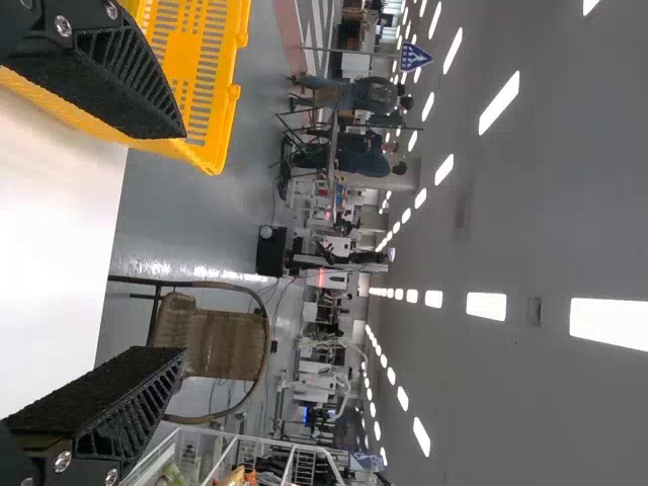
How far apart are the spot at pixel (508, 424) and the spot at pixel (477, 232) in real space, point to point, in centimeters? A rough figure will do.
Approximately 225 centimeters.
How far apart are the spot at pixel (581, 128) and the spot at pixel (270, 117) in real space, point to point, in centimeters? A rough figure will do.
Approximately 309 centimeters.
How far apart are the spot at pixel (26, 296) and the spot at pixel (561, 236) in real space, point to point, in centimeters? A rough figure will do.
Approximately 345 centimeters.
The spot at pixel (270, 117) or the spot at pixel (508, 424): which one is nearer the camera?
The spot at pixel (508, 424).
